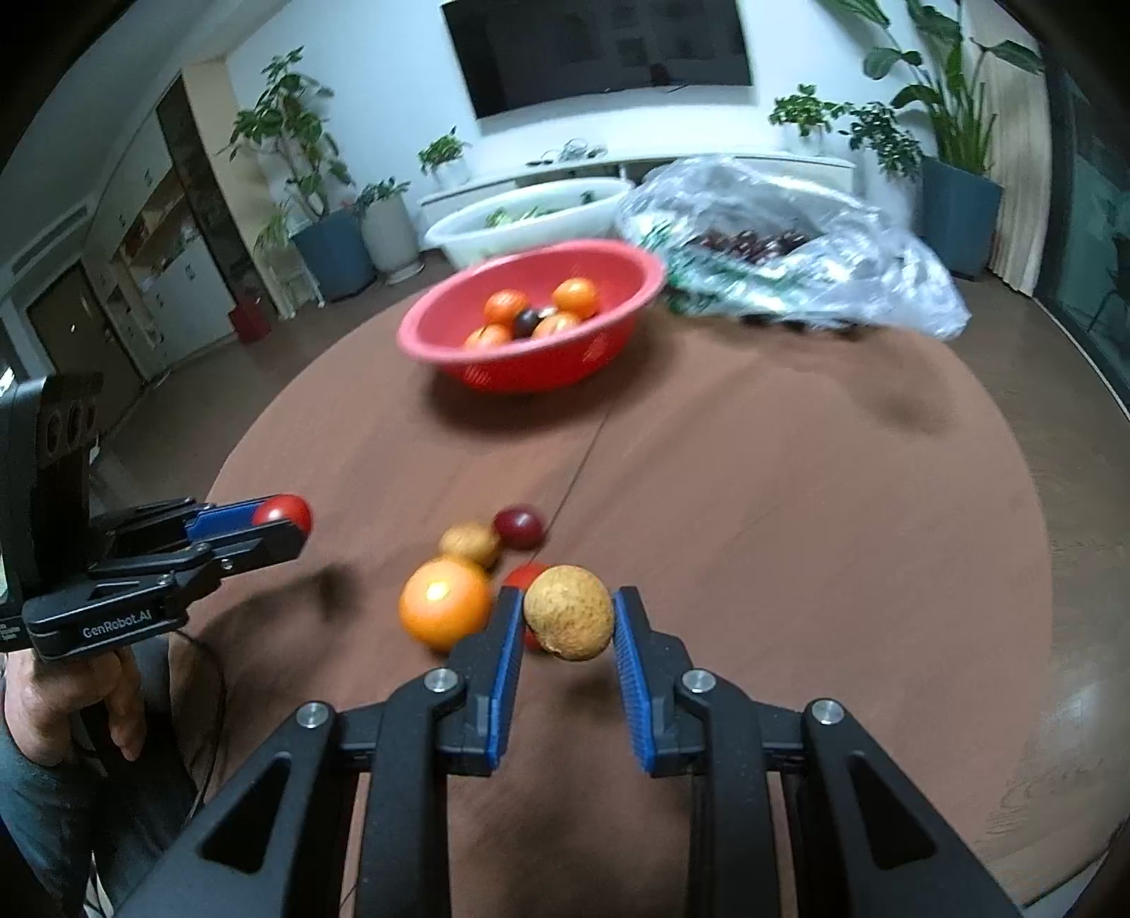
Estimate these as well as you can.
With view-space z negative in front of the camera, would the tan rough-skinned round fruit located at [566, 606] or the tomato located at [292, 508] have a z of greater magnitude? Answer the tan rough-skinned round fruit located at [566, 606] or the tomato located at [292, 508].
The tomato
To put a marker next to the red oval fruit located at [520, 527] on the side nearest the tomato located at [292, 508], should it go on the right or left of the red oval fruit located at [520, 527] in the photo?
Left
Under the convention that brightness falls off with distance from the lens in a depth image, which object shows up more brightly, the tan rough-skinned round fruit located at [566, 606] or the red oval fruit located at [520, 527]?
The tan rough-skinned round fruit
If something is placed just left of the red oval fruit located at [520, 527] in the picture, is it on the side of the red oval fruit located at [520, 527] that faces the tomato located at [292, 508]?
Yes
